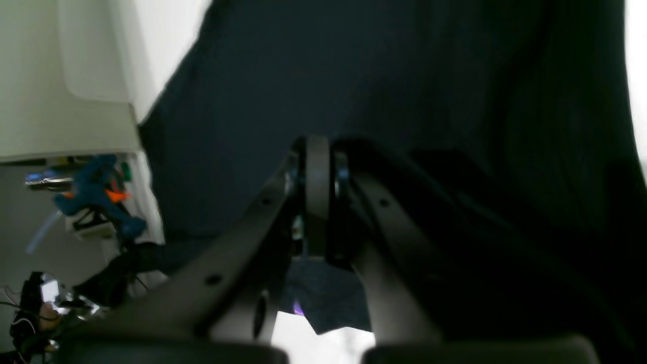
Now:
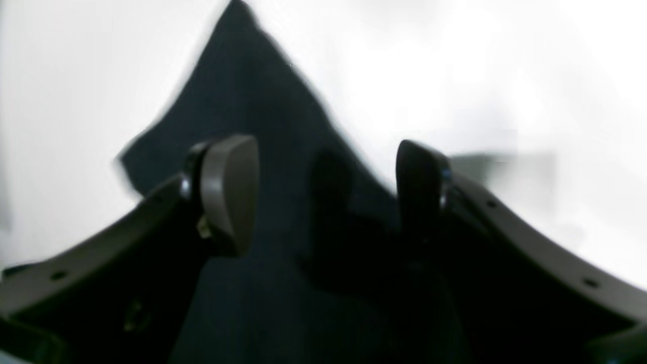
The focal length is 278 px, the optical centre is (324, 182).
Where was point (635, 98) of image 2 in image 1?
out of view
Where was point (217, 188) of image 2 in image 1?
moved
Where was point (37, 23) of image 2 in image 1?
out of view
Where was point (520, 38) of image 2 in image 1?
out of view
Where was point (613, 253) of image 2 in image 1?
out of view
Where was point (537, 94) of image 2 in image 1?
out of view
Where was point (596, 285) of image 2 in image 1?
on the gripper
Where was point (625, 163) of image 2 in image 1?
out of view
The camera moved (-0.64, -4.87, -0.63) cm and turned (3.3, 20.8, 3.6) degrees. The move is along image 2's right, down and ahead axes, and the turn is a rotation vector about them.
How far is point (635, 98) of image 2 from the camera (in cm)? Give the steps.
Same point in image 1: out of view, so can't triangulate
Estimated depth ≈ 11.7 cm
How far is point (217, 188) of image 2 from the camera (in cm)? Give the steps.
Same point in image 1: it moved, so can't triangulate
Estimated depth ≈ 7.7 cm
